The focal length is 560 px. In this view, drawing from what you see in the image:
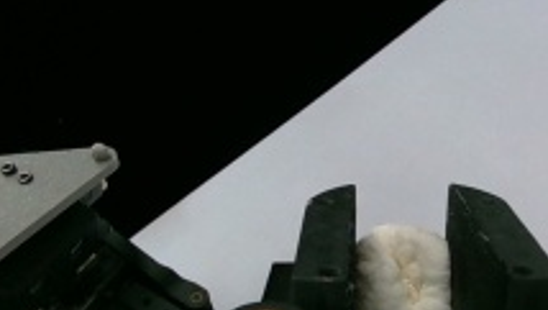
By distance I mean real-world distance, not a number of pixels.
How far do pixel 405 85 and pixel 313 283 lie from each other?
1.275 feet

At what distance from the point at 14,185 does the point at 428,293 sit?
0.149 metres

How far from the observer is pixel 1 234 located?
0.176 meters

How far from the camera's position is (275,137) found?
20.21 inches

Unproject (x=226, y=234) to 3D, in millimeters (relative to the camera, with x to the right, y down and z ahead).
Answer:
(-35, 62, 435)

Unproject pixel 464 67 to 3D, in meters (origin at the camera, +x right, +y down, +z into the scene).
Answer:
(0.143, -0.065, 0.408)

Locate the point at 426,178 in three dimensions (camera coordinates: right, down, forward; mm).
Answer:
(95, 14, 338)

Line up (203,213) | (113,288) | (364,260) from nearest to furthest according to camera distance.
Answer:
(364,260)
(113,288)
(203,213)

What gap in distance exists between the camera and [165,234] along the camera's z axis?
1.641ft

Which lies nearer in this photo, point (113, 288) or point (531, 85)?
point (113, 288)

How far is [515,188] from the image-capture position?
0.284 m

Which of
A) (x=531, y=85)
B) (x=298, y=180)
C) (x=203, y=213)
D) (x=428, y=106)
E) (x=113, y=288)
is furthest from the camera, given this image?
(x=203, y=213)

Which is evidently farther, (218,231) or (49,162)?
(218,231)

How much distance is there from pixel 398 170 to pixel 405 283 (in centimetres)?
28.5

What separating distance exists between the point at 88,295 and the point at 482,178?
0.212 m

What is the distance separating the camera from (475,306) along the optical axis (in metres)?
0.077

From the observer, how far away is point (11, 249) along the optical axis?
17.6cm

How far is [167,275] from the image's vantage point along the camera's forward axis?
228mm

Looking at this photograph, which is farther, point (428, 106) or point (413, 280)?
point (428, 106)

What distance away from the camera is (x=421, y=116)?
1.286ft

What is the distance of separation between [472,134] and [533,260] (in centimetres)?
28.7

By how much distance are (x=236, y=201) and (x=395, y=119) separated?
14.7cm

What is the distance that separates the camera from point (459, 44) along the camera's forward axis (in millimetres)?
438
